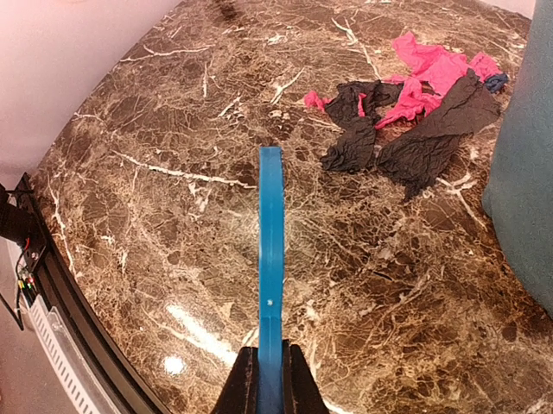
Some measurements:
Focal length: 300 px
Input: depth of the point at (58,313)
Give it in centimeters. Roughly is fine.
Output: 33 cm
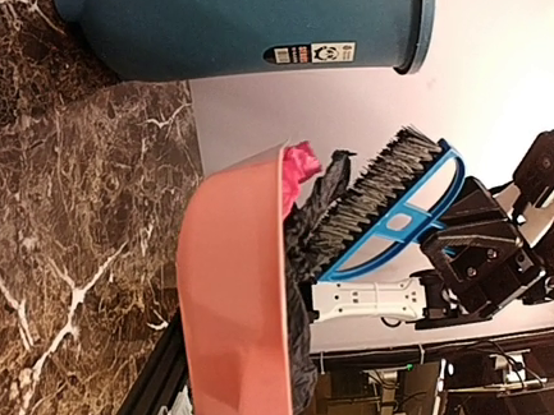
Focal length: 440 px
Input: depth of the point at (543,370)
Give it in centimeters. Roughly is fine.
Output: 79 cm
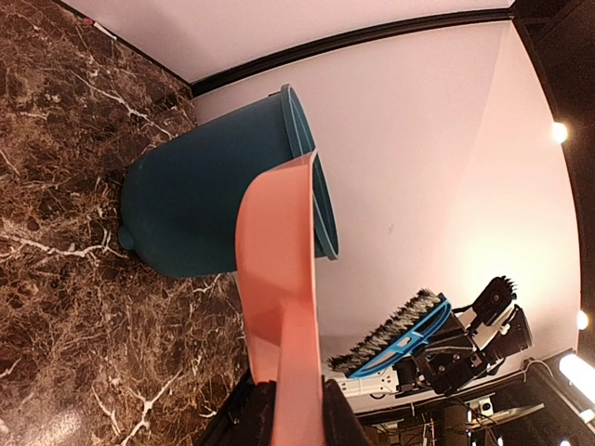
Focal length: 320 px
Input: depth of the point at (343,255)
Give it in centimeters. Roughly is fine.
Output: 78 cm
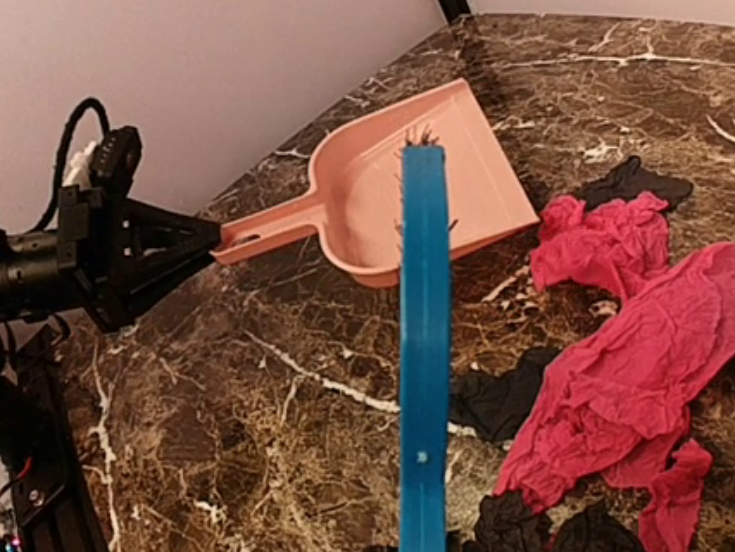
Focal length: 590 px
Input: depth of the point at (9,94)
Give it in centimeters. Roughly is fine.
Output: 55 cm
